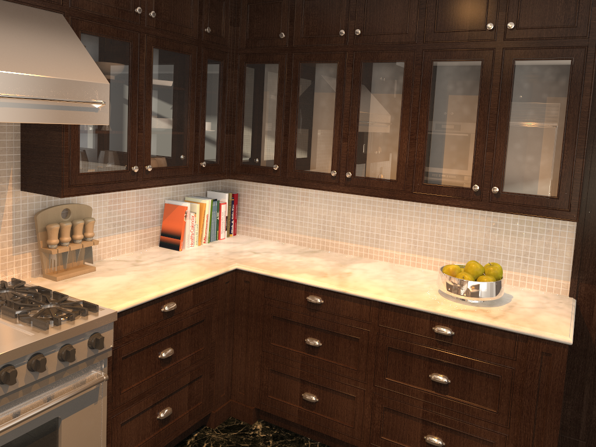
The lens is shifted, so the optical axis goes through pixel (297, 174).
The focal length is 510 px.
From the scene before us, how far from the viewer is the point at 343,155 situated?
9.49ft

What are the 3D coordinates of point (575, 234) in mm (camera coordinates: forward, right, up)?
(2593, 1402, -302)

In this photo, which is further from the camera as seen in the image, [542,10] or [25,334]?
[542,10]

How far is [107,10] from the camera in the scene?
2374mm

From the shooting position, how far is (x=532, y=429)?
2.19 meters

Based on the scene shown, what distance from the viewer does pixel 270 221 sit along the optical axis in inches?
139

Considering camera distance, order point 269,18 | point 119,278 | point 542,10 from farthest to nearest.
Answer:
point 269,18 → point 119,278 → point 542,10

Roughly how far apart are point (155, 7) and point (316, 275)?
1.64m

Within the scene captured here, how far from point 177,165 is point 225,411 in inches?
56.5

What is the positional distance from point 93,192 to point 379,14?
171 centimetres

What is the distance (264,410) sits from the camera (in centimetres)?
290

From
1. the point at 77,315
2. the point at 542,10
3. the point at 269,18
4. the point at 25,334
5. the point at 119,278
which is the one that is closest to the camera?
the point at 25,334

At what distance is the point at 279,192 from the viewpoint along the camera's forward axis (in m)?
3.47

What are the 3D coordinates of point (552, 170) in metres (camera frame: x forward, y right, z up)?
(2.38, 1.18, 0.02)

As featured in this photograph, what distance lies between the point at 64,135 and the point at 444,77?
71.6 inches

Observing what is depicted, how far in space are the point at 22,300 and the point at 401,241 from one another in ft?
6.55

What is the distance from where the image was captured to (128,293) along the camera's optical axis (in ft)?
7.69

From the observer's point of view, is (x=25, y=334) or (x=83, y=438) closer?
(x=25, y=334)

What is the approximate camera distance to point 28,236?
2.46 meters

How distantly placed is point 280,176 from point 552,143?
149 cm

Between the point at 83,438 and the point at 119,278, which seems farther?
the point at 119,278

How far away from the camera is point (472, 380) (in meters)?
2.32

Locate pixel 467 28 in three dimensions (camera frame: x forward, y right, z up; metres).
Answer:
(2.53, 0.84, 0.72)
